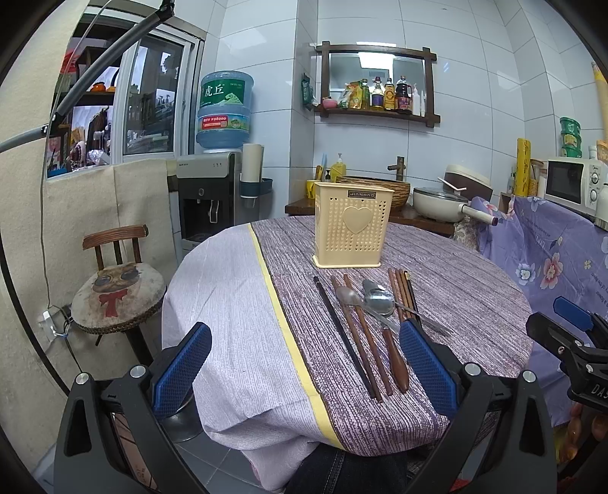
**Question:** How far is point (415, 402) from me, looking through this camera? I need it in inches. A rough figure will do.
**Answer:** Roughly 7in.

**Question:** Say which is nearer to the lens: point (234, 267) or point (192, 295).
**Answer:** Point (192, 295).

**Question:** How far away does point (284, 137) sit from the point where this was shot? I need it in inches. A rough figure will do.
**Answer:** Roughly 40in.

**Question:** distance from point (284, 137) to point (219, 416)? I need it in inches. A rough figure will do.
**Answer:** Roughly 44in.

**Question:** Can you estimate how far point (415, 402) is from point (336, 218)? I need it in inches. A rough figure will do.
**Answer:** Roughly 12in.

